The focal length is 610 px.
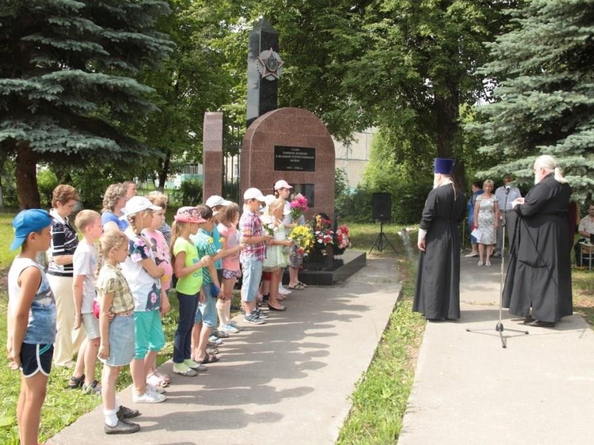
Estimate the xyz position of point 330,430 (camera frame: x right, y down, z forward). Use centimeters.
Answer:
(25, 150, 438)

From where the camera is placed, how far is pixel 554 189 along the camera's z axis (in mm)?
7225

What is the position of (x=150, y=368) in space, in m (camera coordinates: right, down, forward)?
(-1.26, 1.26, 5.21)

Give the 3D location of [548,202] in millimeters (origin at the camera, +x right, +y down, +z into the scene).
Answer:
(3010, -242, 7267)

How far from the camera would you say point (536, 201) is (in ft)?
23.7

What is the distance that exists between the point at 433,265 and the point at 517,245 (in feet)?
3.47

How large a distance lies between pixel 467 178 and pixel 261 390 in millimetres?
20227

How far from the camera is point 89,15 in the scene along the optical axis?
9.90 metres

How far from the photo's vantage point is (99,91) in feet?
32.5

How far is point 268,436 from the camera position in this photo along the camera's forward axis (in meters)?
4.25

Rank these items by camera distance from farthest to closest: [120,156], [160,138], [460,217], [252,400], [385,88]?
[160,138] > [385,88] > [120,156] > [460,217] > [252,400]

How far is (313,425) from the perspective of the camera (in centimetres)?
447

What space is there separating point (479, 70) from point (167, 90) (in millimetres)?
17623

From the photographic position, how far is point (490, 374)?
562cm

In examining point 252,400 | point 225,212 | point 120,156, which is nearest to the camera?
point 252,400

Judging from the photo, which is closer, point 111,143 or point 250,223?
point 250,223

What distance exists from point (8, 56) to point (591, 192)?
896 centimetres

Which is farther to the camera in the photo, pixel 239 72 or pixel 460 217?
pixel 239 72

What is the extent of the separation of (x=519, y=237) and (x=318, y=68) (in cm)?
883

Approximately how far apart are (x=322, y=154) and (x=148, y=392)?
7197 mm

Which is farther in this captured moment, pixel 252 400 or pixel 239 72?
pixel 239 72

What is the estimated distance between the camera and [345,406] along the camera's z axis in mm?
4827

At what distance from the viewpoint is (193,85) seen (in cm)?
2588
